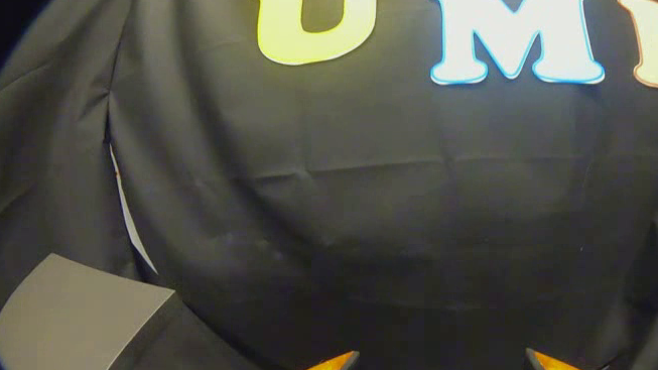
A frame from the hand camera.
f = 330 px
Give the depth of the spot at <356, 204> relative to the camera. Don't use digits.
Seventy-five centimetres.
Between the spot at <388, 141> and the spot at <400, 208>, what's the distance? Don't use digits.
Seventeen centimetres.
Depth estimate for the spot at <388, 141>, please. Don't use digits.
Seventy centimetres.
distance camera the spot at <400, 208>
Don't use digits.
Seventy-two centimetres.
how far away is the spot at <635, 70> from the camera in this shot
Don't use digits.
Forty-seven centimetres.
